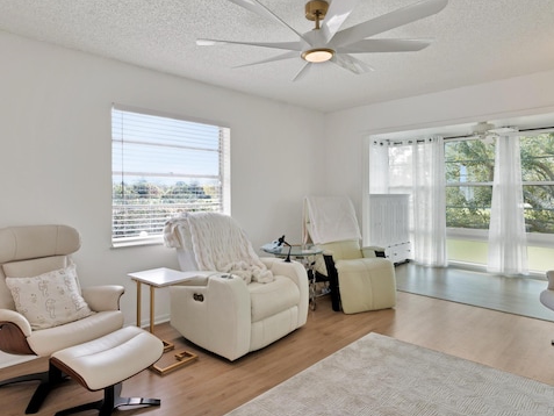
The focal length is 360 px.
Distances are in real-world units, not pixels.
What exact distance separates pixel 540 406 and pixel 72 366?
2.67 m

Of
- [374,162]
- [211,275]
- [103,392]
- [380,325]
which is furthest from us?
[374,162]

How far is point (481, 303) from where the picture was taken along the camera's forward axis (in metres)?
4.17

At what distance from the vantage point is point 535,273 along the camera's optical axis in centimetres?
527

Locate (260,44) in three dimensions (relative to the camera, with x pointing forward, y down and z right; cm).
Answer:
(212, -98, -10)

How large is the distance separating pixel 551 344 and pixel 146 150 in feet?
13.1

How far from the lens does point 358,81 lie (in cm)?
395

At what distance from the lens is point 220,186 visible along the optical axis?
4176mm

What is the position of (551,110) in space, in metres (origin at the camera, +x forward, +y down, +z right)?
(3.68, -0.99, 2.78)

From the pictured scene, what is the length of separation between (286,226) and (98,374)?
3314 mm

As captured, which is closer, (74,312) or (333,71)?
(74,312)

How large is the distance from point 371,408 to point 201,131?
304 cm

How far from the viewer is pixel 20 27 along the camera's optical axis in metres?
2.56

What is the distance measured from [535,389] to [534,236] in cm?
370

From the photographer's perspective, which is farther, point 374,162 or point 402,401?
point 374,162

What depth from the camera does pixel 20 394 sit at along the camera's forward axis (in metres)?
2.31

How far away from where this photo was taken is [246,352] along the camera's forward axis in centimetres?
279

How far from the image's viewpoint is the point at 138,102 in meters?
3.41

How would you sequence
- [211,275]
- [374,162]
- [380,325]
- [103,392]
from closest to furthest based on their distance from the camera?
[103,392], [211,275], [380,325], [374,162]

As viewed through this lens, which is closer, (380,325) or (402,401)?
(402,401)

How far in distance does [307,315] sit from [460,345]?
135 centimetres

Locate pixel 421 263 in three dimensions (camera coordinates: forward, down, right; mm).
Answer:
(6046, 907, 2383)

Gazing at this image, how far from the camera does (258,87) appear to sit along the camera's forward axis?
13.6ft
